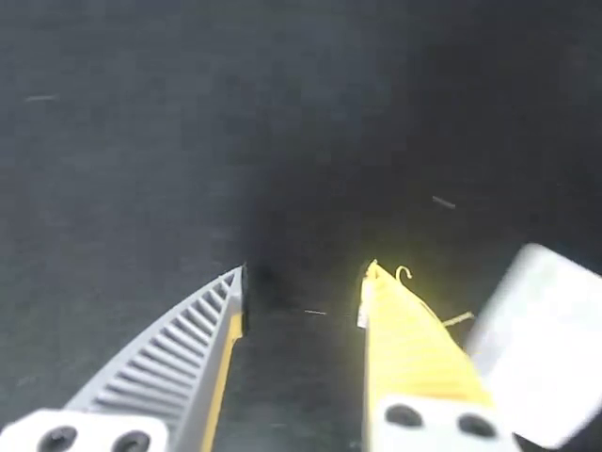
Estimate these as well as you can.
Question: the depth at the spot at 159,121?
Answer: The estimated depth of the spot at 159,121 from the camera is 5.0 inches.

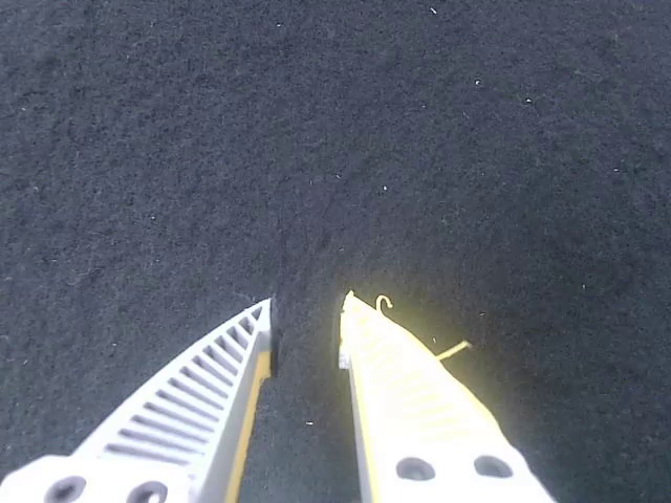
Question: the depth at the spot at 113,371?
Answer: The estimated depth of the spot at 113,371 from the camera is 6.3 inches.

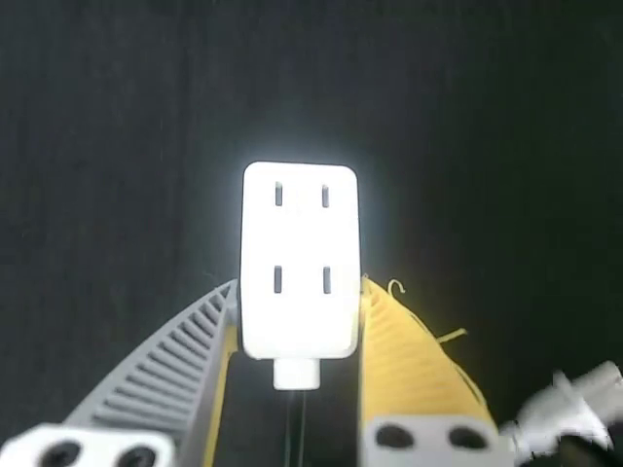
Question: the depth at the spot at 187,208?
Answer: The estimated depth of the spot at 187,208 from the camera is 5.6 inches.

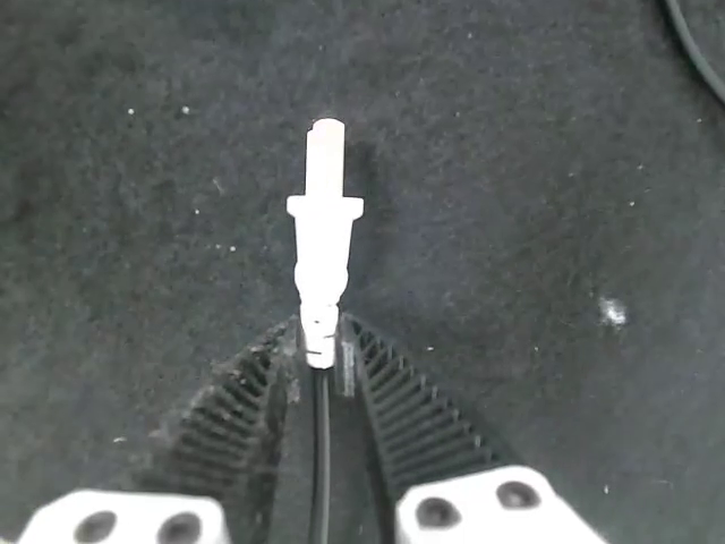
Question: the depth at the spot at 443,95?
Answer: The estimated depth of the spot at 443,95 from the camera is 5.1 inches.

